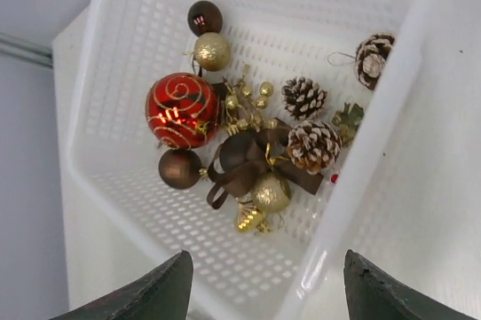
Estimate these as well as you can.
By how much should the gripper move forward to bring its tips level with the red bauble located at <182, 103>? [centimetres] around 20.9 centimetres
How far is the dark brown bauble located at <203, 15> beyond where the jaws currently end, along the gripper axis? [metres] around 0.307 metres
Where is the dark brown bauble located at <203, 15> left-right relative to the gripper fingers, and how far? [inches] left 2.8 inches
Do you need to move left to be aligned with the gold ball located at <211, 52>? yes
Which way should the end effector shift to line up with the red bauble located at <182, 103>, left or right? left
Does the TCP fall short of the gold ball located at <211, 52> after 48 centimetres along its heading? no
